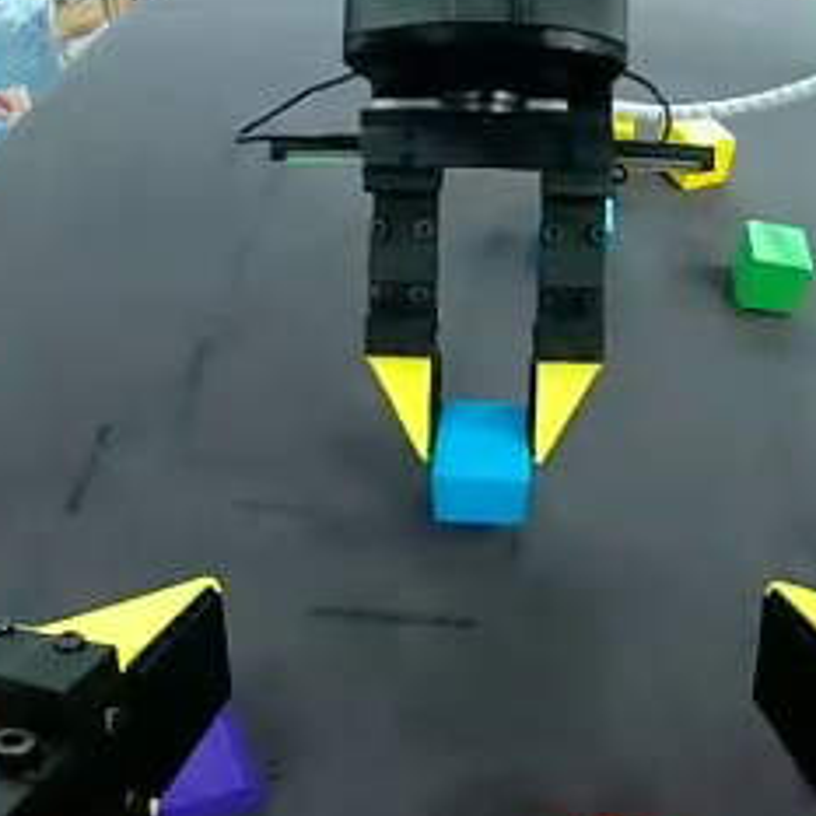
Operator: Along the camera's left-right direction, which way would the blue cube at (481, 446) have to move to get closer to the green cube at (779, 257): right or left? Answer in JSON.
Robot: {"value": "right"}
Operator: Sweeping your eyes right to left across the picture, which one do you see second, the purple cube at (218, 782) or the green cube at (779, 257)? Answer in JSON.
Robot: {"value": "the purple cube"}
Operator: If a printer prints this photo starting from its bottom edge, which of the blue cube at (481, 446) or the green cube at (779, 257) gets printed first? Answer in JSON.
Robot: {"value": "the blue cube"}
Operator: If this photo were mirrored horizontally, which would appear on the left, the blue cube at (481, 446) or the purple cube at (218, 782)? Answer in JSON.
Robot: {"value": "the blue cube"}
